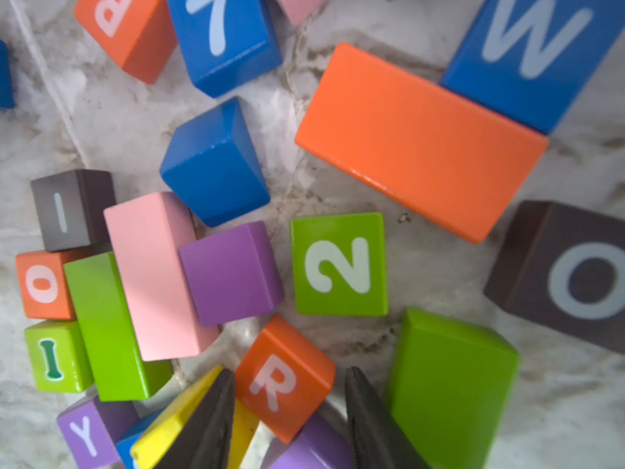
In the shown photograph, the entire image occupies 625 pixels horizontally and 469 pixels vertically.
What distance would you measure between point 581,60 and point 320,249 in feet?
0.246

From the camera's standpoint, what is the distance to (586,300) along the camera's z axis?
2.85 inches

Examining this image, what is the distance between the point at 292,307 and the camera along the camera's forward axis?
10.3 centimetres

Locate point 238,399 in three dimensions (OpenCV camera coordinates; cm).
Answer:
(-2.7, 5.6, 9.5)

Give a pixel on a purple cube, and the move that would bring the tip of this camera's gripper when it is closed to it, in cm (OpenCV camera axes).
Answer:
(230, 272), offset (-2.1, -3.8, -0.6)

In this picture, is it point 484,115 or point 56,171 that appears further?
point 56,171

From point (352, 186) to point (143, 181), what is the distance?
0.089 metres

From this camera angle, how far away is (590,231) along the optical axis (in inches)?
2.78

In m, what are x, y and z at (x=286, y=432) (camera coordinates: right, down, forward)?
(-0.009, 0.065, 0.092)

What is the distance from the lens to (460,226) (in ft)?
0.247

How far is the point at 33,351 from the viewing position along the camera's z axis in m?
0.109

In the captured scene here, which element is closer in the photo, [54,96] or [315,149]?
[315,149]

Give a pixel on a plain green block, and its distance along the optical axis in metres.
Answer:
[449, 390], 0.081 metres

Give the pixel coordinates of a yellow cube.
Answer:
[173, 426]

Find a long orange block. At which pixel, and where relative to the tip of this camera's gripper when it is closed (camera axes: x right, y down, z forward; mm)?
(421,142), offset (37, -74, -21)

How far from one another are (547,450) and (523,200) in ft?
0.252

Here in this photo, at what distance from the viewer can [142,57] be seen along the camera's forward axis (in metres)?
0.092

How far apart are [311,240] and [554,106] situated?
6.8cm

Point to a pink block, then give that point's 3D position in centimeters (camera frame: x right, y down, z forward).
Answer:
(157, 276), at (-6.0, 1.5, 9.6)

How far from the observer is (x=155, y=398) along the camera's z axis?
0.122m

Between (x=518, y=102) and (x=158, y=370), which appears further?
(x=158, y=370)

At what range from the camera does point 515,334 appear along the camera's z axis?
0.090 meters
